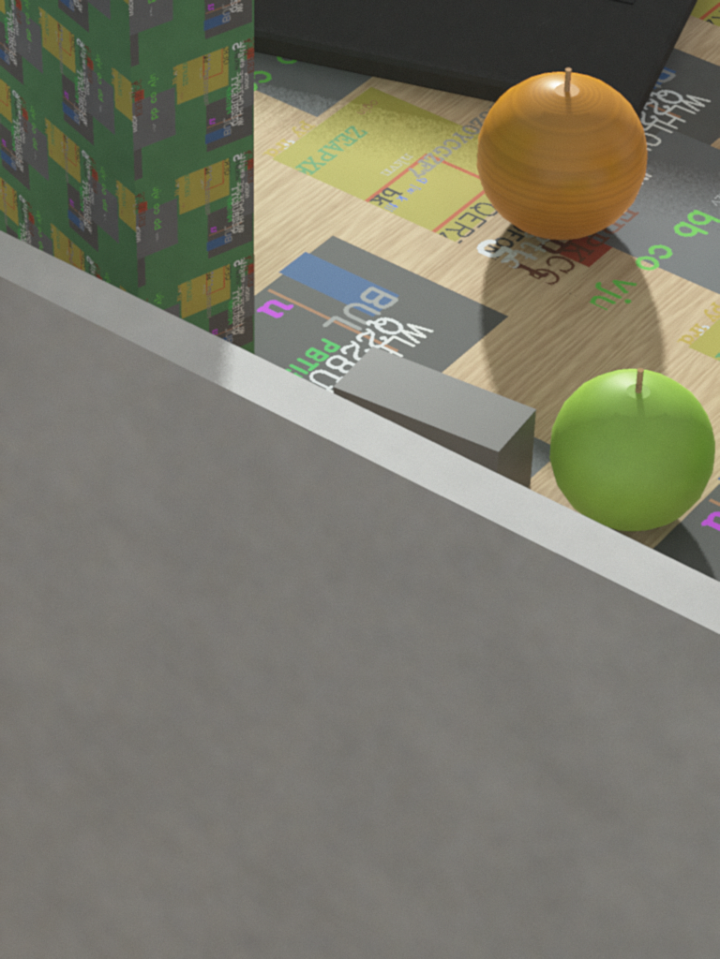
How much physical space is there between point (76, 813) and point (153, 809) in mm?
49

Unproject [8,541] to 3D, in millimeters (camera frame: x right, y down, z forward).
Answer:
(-131, 23, 1150)

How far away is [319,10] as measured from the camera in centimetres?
142.4

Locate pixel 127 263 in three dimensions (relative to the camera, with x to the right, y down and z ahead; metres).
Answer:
(-0.089, -0.083, 1.182)

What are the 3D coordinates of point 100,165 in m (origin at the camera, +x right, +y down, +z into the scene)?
(-0.098, -0.119, 1.168)

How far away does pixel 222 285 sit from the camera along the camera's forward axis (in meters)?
1.211

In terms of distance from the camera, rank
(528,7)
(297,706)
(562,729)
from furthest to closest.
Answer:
(528,7), (297,706), (562,729)

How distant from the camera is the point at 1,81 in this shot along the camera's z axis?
1.212m

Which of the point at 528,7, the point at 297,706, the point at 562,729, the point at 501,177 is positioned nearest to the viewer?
the point at 562,729

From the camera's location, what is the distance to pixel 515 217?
1290mm

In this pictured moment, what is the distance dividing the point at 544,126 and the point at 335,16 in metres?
0.188

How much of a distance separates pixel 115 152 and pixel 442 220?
0.692ft

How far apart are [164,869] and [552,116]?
34.7cm

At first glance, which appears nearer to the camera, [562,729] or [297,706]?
[562,729]

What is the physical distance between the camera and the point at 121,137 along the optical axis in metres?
1.145

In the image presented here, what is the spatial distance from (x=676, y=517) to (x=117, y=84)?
10.35 inches

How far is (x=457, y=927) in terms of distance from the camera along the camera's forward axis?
1.104 m

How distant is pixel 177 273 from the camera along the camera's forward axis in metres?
1.192

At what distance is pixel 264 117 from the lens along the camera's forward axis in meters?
1.378

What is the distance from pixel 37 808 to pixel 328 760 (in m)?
0.188

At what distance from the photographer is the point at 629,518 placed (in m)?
1.146

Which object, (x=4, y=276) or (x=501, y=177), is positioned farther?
(x=501, y=177)
